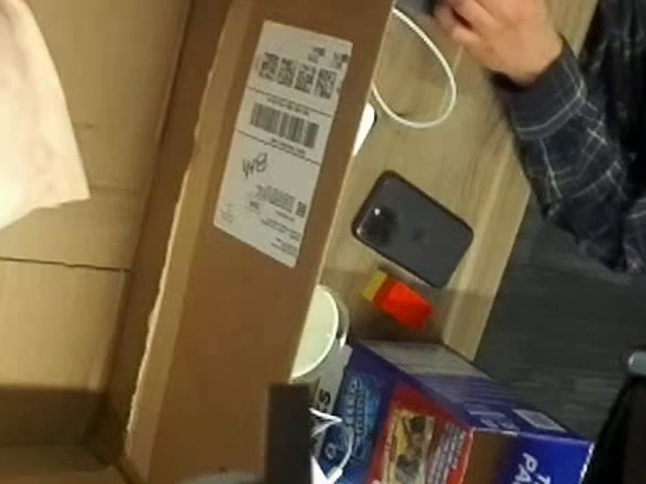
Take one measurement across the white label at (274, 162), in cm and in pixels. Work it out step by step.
Physical size ~ 15.5 cm
Endpoints: (252, 247), (309, 31)
Apparent size = sqrt((309 - 252)**2 + (247 - 31)**2) = 223 px
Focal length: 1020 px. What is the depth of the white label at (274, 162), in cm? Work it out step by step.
Depth = focal length * physical size / apparent size = 1020 * 15.5 / 223 = 70.9 cm
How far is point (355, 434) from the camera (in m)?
1.010
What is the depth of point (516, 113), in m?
1.055
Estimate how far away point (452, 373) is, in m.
1.051
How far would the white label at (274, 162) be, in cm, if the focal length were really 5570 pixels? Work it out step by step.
Depth = focal length * physical size / apparent size = 5570 * 15.5 / 223 = 387.2 cm
